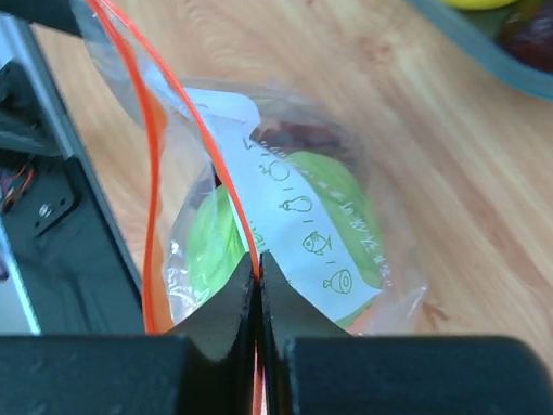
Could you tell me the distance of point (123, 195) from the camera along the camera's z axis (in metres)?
0.395

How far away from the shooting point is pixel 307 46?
341 millimetres

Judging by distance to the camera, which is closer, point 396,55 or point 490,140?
point 490,140

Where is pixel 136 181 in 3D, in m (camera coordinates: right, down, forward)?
(-0.132, -0.024, 0.390)

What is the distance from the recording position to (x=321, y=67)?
1.100 ft

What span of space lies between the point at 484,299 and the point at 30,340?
293 millimetres

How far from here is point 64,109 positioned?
43.8cm

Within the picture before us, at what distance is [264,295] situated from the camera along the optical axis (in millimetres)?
104

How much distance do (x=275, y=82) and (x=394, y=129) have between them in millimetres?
105

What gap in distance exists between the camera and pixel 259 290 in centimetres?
11.0

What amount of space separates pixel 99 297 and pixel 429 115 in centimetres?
32.6

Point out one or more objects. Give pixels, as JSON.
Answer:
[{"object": "white printed panel", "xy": [316, 234]}]

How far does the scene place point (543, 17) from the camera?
237 millimetres

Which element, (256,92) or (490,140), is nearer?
(490,140)

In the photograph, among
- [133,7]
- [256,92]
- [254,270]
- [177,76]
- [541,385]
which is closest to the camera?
[541,385]

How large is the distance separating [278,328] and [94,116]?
15.77 inches

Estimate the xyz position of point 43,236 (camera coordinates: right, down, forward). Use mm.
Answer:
(-238, 30, 420)

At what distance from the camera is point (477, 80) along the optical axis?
0.292 m
